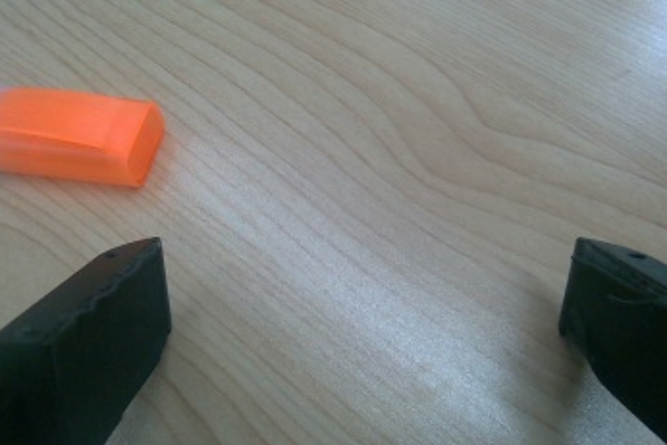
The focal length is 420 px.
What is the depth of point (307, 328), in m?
0.097
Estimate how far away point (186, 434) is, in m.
0.087
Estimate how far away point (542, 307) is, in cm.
9.9
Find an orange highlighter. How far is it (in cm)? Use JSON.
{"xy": [58, 133], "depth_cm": 10.6}
